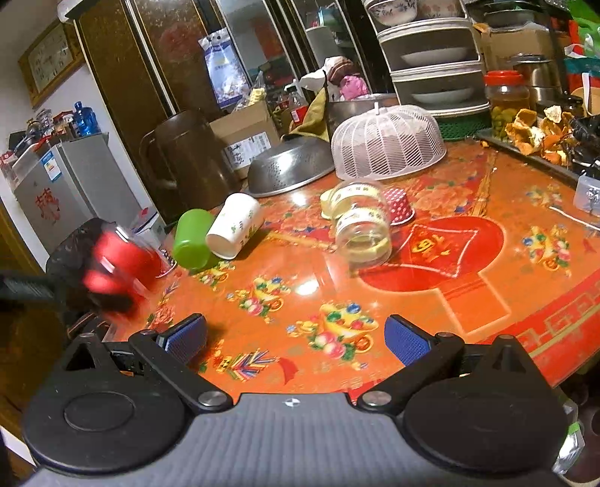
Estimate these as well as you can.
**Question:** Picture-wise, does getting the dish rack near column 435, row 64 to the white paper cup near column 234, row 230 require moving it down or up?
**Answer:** down

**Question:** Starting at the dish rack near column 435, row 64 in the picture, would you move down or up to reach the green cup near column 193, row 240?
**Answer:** down

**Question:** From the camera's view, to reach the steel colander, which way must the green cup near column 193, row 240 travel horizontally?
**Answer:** right

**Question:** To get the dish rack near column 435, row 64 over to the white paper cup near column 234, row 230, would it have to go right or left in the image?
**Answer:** left

